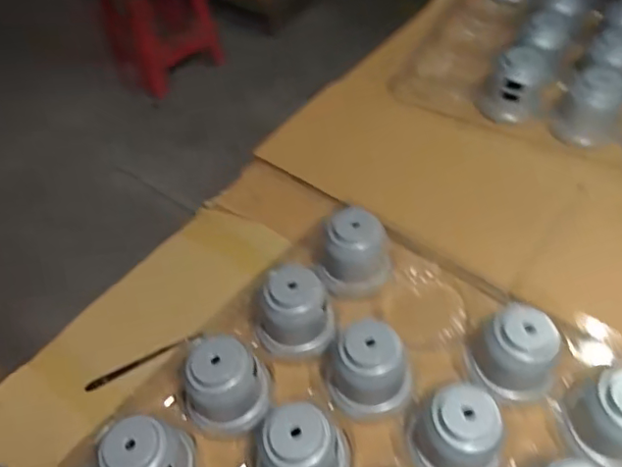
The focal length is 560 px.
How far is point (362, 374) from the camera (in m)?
0.54
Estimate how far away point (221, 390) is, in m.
0.53
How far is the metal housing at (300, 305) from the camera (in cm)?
61.6
